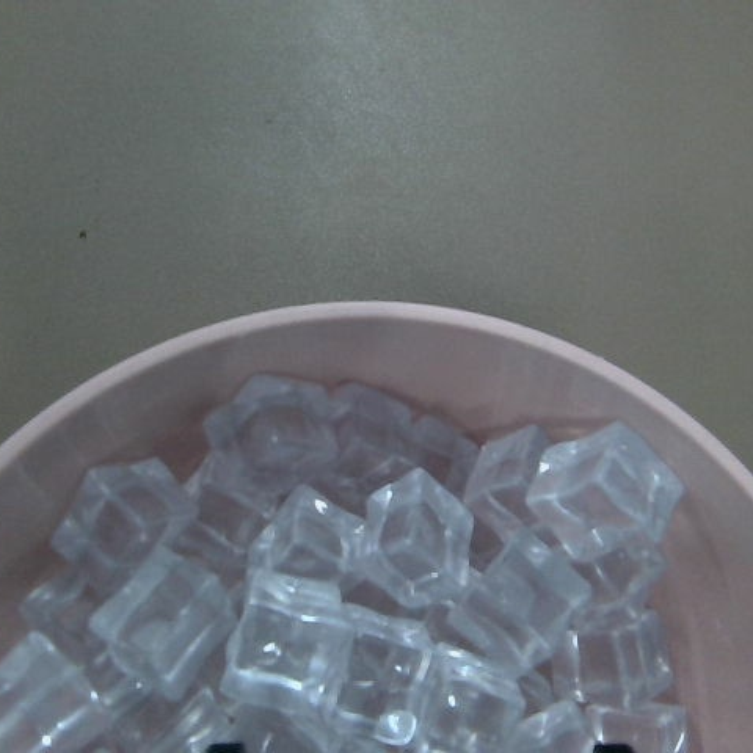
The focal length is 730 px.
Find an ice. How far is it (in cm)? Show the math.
Position in the image: (418, 524)
Edges: (418, 469), (418, 606)
Size in the image = 606 - 469 = 137 px
Physical size ≈ 3.3 cm
Distance from the camera = focal length · physical size / size in the image = 730 · 3.3 / 137 = 17.6 cm
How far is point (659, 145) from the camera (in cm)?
26.6
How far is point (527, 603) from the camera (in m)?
0.17
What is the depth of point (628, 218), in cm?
26.1
